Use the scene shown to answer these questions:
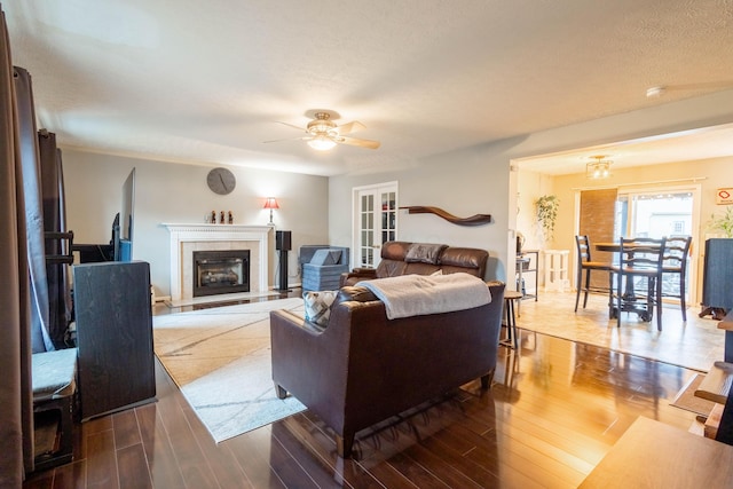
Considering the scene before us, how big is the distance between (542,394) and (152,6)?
3450 millimetres

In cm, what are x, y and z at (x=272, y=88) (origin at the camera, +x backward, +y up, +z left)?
(-278, 124, 75)

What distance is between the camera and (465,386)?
2.75 metres

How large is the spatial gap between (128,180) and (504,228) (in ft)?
15.1

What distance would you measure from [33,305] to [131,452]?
3.78 ft

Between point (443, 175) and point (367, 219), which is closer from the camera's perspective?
point (443, 175)

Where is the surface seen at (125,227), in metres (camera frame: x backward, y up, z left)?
(-4.14, 0.20, 2.86)

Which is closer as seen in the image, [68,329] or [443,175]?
[68,329]

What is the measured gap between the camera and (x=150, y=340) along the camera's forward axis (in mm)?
2428

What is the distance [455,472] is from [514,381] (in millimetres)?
1314

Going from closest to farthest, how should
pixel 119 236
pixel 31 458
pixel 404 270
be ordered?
1. pixel 31 458
2. pixel 119 236
3. pixel 404 270

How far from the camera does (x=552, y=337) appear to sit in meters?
3.98

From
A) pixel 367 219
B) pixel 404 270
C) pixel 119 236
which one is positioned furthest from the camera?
pixel 367 219

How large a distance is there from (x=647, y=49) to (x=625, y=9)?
22.3 inches

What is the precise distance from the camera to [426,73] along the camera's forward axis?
8.22 feet

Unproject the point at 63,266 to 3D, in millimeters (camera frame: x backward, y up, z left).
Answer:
(-2912, -182, 2529)

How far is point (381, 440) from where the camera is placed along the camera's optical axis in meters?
2.02

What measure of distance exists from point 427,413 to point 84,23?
10.1 ft

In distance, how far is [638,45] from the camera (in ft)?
6.91

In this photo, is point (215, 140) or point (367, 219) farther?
point (367, 219)

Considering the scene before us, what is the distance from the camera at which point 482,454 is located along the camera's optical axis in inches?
75.0

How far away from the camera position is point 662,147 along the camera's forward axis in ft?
15.0

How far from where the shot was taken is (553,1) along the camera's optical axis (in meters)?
1.72
